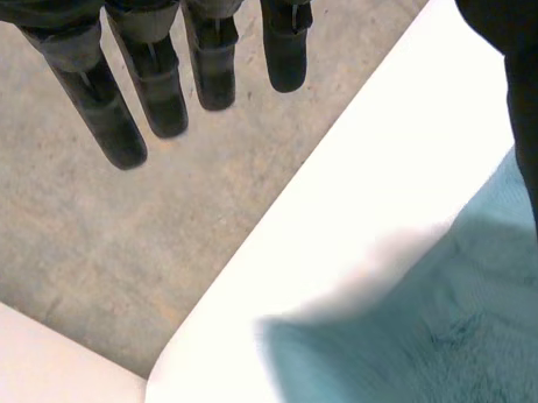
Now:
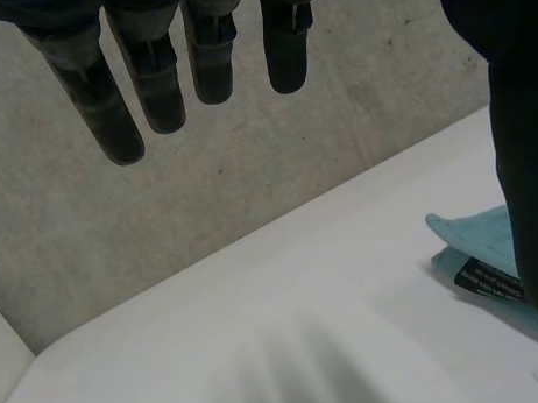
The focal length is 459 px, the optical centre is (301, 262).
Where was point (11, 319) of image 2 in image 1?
[104, 352]
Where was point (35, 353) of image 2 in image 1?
[145, 376]
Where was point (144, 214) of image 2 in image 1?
[189, 181]
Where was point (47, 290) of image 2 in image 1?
[125, 307]
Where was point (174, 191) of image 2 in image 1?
[208, 140]
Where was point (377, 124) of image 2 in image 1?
out of view
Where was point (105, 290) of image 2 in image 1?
[184, 282]
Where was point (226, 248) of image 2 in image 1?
[293, 181]
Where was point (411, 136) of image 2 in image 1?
out of view
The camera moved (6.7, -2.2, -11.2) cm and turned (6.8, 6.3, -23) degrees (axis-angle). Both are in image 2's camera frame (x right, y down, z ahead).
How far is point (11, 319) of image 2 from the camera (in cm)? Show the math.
In image 1: (104, 352)
Lens distortion: small
Corrected for the turn = (104, 352) rotated by (-6.8, -6.3, 23) degrees = (4, 313)
Shift in x = 4 − 11 = -7 px, too small to triangulate
Estimated depth ≈ 63.2 cm
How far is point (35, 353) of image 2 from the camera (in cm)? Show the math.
In image 1: (145, 376)
Lens distortion: small
Corrected for the turn = (145, 376) rotated by (-6.8, -6.3, 23) degrees = (35, 354)
Shift in y = 354 − 353 = 1 px, too small to triangulate
Estimated depth ≈ 64.4 cm
